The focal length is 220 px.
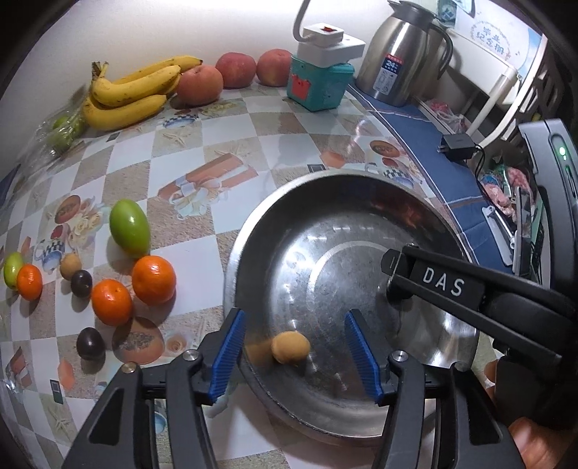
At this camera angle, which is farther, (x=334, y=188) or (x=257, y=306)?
(x=334, y=188)

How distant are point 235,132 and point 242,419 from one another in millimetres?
299

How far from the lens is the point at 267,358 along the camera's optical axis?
0.139 metres

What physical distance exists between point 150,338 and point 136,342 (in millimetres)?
15

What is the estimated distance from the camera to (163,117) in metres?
0.243

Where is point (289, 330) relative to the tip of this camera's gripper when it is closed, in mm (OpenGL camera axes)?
(-2, -24, -32)

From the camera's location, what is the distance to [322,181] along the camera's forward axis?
18.9cm

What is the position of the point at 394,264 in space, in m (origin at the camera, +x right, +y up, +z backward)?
(0.073, -0.008, -0.147)

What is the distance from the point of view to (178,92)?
0.773 feet

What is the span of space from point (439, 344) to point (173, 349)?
9.36 inches

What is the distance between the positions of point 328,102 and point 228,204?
9.43 inches

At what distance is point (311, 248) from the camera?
19.4cm

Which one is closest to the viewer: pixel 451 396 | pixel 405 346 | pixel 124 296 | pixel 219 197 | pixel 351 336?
pixel 451 396

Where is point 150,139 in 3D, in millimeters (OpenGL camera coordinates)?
(-188, 151, -220)

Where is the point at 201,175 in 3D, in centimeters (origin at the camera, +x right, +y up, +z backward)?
(-9.6, 8.3, -20.8)

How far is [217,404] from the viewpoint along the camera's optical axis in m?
0.129

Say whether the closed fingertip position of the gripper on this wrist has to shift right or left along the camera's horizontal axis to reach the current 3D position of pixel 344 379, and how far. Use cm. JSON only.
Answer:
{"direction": "right", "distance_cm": 4.1}

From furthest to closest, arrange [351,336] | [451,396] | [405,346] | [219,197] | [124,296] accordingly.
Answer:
1. [219,197]
2. [405,346]
3. [124,296]
4. [351,336]
5. [451,396]

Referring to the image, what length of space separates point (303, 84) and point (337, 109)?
0.079 meters

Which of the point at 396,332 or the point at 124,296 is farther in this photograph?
the point at 396,332

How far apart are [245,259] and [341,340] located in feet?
0.321

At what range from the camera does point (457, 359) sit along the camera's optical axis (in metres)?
0.147

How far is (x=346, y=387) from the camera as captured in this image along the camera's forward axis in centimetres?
14.9

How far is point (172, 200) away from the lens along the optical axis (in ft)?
0.629

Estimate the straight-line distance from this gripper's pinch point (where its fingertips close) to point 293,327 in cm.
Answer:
4.0

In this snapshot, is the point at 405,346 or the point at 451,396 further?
the point at 405,346

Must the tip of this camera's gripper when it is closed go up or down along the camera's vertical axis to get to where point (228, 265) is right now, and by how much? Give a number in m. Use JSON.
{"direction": "up", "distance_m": 0.027}
